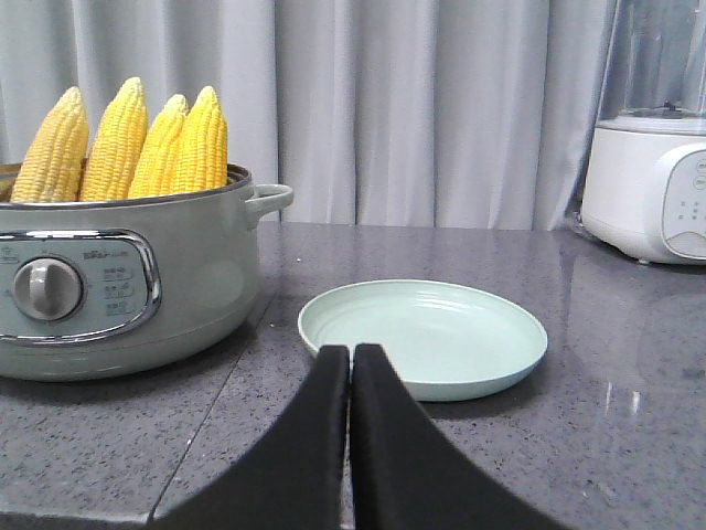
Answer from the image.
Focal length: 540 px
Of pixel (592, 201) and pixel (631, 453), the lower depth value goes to pixel (631, 453).
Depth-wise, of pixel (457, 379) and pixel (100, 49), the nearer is pixel (457, 379).
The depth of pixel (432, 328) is 47.5 cm.
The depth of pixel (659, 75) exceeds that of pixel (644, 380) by 30.6 cm.
